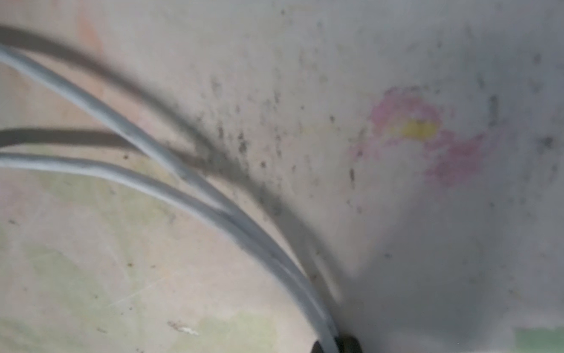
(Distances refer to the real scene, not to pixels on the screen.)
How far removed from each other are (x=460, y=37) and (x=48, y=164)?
0.11m

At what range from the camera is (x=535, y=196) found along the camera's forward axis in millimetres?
57

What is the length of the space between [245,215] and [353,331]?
4.8 cm

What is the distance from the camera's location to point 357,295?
0.08 m

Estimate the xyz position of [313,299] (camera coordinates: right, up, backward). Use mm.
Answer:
(10, -35, -85)

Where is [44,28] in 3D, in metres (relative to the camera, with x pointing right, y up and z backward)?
(-0.058, 0.034, -0.084)

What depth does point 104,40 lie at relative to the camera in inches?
3.13

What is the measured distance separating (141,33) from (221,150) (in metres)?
0.03

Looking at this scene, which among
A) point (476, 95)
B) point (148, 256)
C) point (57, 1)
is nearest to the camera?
point (476, 95)

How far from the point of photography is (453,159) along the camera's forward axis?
61 mm

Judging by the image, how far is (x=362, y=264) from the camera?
0.08 m

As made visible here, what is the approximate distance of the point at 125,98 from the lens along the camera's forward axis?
8.3 centimetres

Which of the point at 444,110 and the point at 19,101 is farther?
the point at 19,101

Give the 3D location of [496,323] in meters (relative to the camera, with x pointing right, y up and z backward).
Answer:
(0.060, -0.039, -0.071)

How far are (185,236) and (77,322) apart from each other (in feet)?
0.24

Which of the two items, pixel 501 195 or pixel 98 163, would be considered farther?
pixel 98 163

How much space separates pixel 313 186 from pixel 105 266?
8.3cm

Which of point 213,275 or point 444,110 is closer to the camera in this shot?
point 444,110

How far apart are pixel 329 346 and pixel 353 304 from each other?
14 mm

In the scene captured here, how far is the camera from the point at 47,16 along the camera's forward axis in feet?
0.27

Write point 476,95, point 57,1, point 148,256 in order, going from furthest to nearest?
point 148,256 → point 57,1 → point 476,95

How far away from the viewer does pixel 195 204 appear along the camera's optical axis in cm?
8.5

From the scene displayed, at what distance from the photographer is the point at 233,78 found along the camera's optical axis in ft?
0.24
